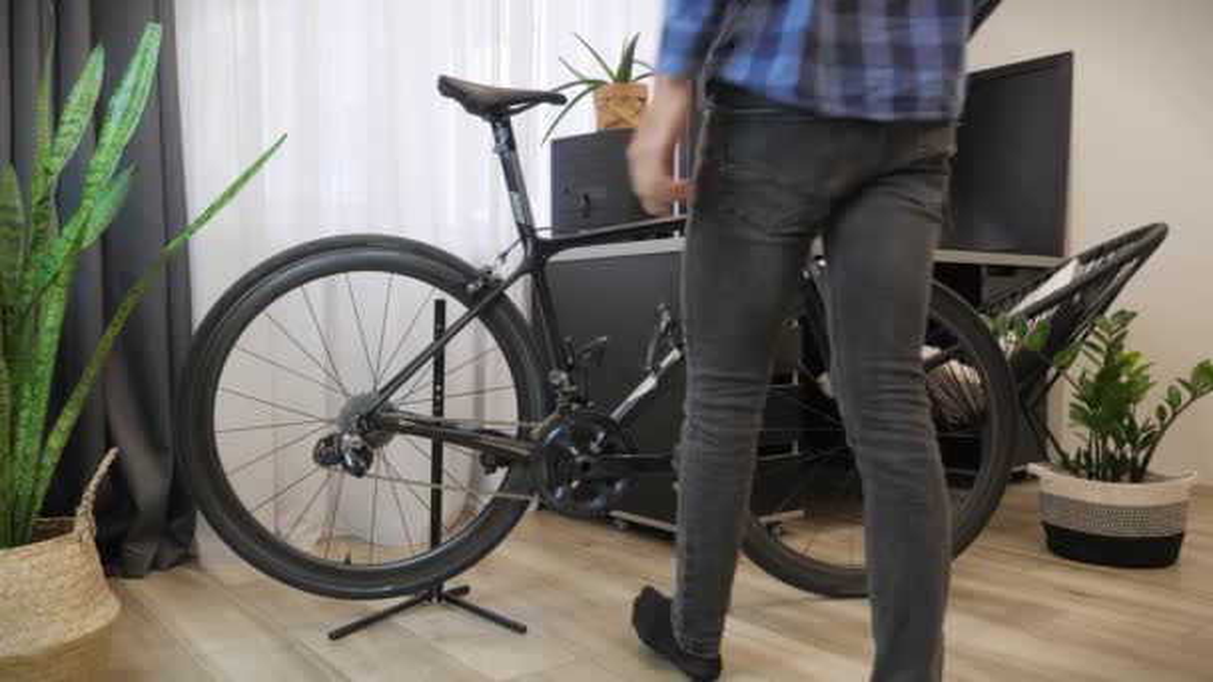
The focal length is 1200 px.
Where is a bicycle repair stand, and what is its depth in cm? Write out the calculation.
Pixel: (433, 515)
Opposite edges: (429, 603), (441, 300)
Span in the image = sqrt((441 - 429)^2 + (603 - 300)^2) = 303 px
Physical span ≈ 56.3 cm
Distance from the camera = focal length * physical span / span in the image = 1200 * 56.3 / 303 = 223.0 cm
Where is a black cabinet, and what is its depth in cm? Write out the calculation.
Pixel: (633, 318)
Opposite edges: (573, 341), (1052, 262)
Span in the image = sqrt((1052 - 573)^2 + (341 - 262)^2) = 485 px
Physical span ≈ 108.9 cm
Distance from the camera = focal length * physical span / span in the image = 1200 * 108.9 / 485 = 269.4 cm
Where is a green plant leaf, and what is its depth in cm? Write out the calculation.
Pixel: (62, 284)
Opposite edges: (14, 539), (150, 24)
Span in the image = sqrt((150 - 14)^2 + (539 - 24)^2) = 533 px
Physical span ≈ 80.4 cm
Distance from the camera = focal length * physical span / span in the image = 1200 * 80.4 / 533 = 181.0 cm
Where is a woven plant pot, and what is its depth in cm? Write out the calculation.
Pixel: (1114, 517)
Opposite edges: (1040, 507), (1186, 525)
Span in the image = sqrt((1186 - 1040)^2 + (525 - 507)^2) = 147 px
Physical span ≈ 30.9 cm
Distance from the camera = focal length * physical span / span in the image = 1200 * 30.9 / 147 = 252.2 cm
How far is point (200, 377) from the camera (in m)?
2.060
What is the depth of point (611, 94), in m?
2.724
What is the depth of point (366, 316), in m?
2.632
